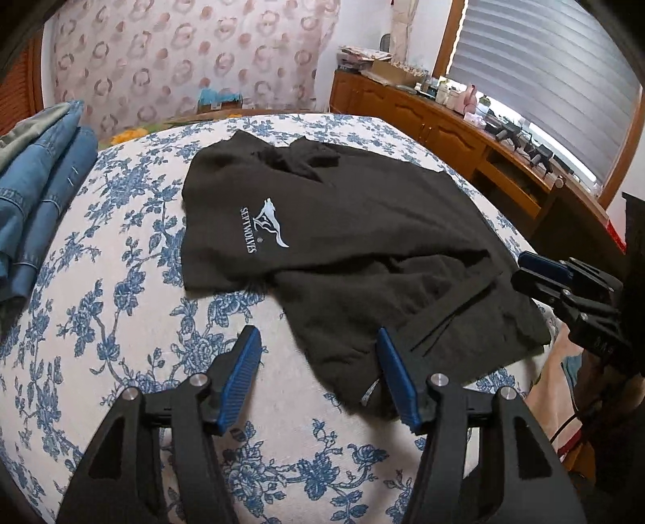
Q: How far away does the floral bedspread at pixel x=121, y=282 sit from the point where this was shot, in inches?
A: approx. 4.9 inches
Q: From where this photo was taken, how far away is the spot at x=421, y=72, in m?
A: approx. 1.284 meters
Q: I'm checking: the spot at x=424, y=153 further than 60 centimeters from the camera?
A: no
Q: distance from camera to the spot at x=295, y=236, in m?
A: approx. 0.152 meters
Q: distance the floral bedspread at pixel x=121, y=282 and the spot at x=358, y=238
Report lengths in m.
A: approx. 0.160 meters
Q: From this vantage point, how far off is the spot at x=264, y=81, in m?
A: approx. 1.510 meters
